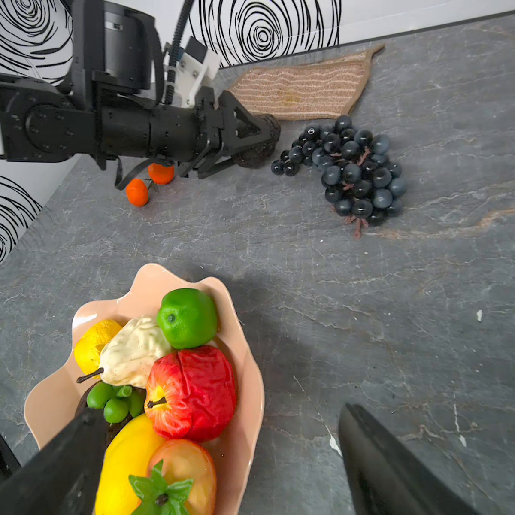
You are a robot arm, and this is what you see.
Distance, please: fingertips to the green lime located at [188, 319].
Right now, the green lime located at [188, 319] is 5.6 in from the gripper tips.
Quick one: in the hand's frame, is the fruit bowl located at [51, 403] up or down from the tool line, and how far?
In the tool frame, the vertical correction needed to align with the fruit bowl located at [51, 403] is 7.0 in down.
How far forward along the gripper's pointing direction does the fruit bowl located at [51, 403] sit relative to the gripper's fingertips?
Along where the gripper points, the separation between its tips and the fruit bowl located at [51, 403] is 5.7 in.
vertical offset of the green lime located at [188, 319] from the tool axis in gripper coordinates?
For the arm to point straight at the green lime located at [188, 319], its up/down shift in the tool frame is 2.4 in down.
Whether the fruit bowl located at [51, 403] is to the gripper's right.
Nope.
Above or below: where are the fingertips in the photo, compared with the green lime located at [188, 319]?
In the photo, the fingertips are below the green lime located at [188, 319].
